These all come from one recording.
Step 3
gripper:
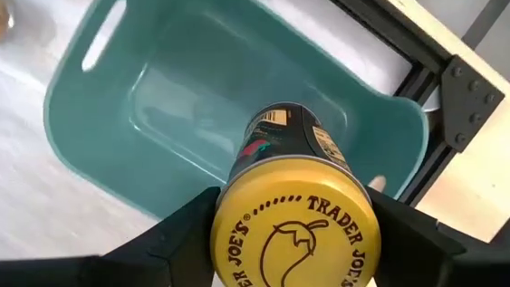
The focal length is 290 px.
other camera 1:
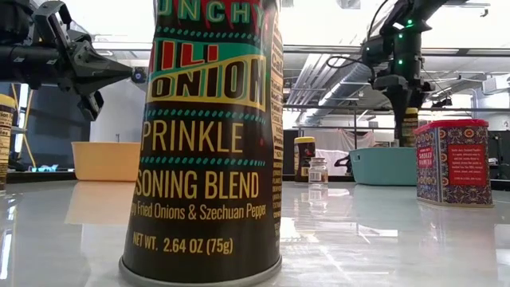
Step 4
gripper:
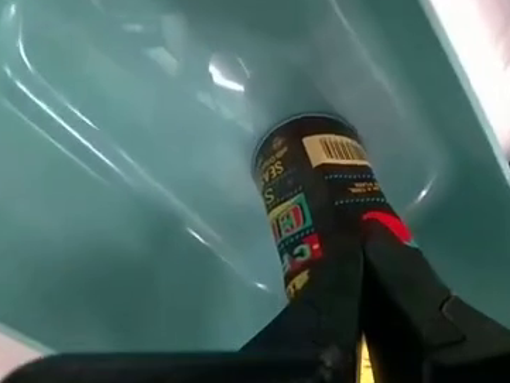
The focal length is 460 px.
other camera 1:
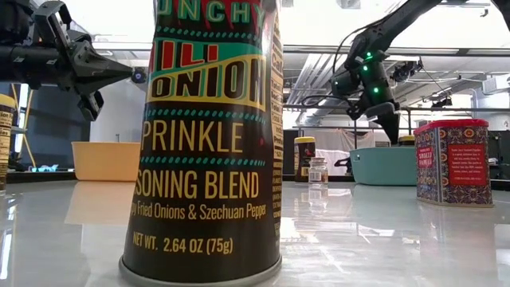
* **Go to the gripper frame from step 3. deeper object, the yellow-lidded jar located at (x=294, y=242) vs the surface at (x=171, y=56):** the surface at (x=171, y=56)
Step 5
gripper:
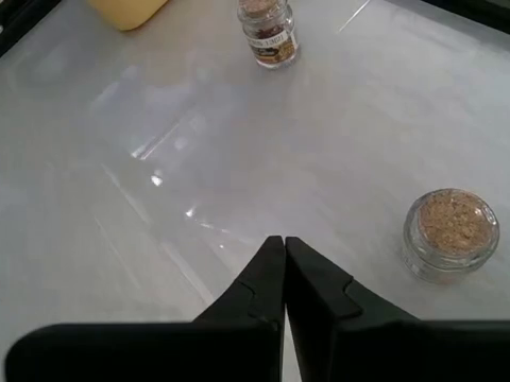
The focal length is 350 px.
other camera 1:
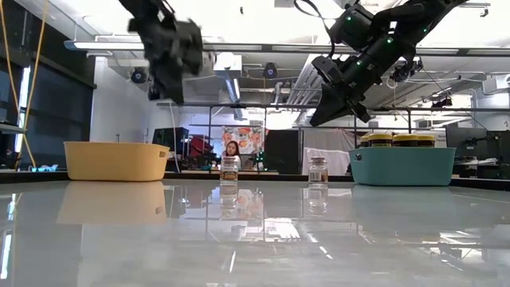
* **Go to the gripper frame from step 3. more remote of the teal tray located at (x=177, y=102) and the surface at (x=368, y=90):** the teal tray located at (x=177, y=102)
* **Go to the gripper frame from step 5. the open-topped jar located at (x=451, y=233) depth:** 15.3 cm
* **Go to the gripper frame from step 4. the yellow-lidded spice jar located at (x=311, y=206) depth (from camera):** 13.6 cm
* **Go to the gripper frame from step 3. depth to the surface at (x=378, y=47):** 24.8 cm
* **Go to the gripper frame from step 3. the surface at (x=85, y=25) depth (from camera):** 15.5 cm
